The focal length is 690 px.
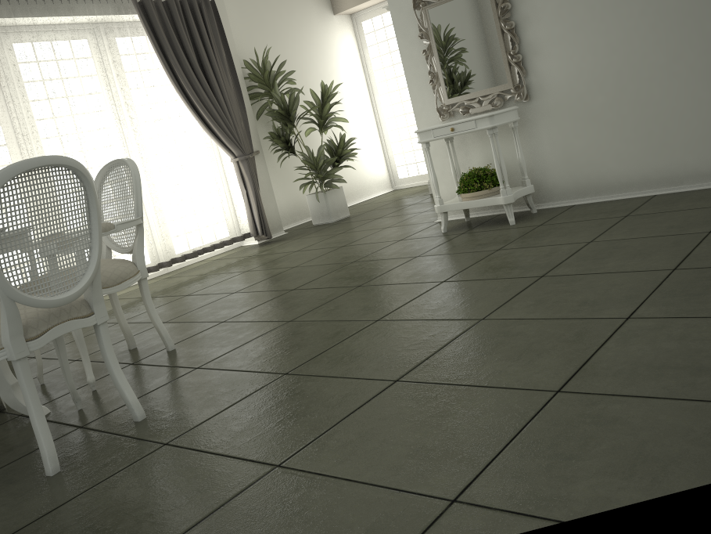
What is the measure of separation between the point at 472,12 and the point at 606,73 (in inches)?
43.7

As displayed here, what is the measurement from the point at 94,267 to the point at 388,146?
731 cm

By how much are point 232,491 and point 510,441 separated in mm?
777

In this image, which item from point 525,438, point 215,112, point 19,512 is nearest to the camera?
point 525,438

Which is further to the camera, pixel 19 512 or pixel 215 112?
pixel 215 112

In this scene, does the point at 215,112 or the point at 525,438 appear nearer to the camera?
the point at 525,438

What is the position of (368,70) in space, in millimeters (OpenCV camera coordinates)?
(172, -2716, 9403)

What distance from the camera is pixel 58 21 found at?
232 inches

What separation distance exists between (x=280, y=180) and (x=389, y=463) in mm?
6549

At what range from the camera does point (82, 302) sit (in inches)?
104

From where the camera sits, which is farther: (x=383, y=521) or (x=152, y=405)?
(x=152, y=405)

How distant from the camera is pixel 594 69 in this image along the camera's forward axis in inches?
183

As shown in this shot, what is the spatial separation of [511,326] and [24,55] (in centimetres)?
489

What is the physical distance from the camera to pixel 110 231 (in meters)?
3.44

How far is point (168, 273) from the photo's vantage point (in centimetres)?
688

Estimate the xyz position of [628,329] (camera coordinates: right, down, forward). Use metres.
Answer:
(0.95, 0.21, 2.40)

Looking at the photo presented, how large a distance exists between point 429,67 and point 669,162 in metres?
1.97

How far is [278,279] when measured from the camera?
5034 millimetres

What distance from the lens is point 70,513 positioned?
2.11 m

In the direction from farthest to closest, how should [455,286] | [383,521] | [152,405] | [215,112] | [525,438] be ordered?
[215,112]
[455,286]
[152,405]
[525,438]
[383,521]

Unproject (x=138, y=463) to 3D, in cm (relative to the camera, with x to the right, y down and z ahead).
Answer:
(-71, 64, 235)

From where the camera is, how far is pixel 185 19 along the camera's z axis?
22.1 ft

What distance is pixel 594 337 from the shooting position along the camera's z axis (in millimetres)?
2400
